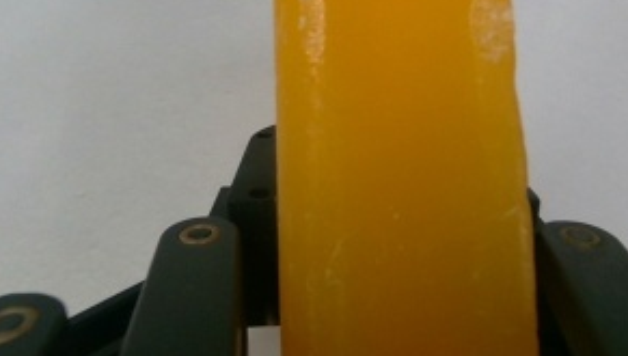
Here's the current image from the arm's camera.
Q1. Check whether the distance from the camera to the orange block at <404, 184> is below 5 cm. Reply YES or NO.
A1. NO

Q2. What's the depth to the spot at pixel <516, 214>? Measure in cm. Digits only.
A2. 7.0

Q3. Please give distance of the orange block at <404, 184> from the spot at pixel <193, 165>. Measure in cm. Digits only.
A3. 8.5

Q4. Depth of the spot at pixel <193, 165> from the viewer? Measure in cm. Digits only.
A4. 13.9

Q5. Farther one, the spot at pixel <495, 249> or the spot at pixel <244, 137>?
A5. spot at pixel <244, 137>

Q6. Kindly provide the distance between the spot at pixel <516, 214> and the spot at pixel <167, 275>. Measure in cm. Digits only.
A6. 5.3

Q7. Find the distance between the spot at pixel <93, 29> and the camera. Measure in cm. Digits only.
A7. 14.1

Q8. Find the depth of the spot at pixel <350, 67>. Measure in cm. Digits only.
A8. 7.2

